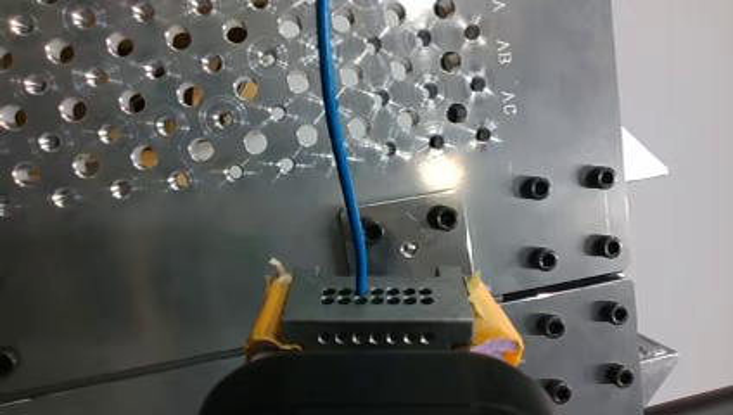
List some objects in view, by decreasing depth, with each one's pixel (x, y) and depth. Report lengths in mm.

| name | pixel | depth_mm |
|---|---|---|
| black hex socket bolt | [559, 391] | 231 |
| black hex socket bolt | [618, 374] | 230 |
| black hex socket bolt | [614, 313] | 230 |
| black hex socket bolt | [550, 325] | 227 |
| black hex socket bolt | [604, 246] | 222 |
| black hex socket bolt | [597, 177] | 218 |
| black hex socket bolt | [540, 258] | 218 |
| black hex socket bolt | [533, 187] | 214 |
| black hex socket bolt | [443, 218] | 207 |
| black hex socket bolt | [374, 232] | 203 |
| black hex socket bolt | [9, 358] | 188 |

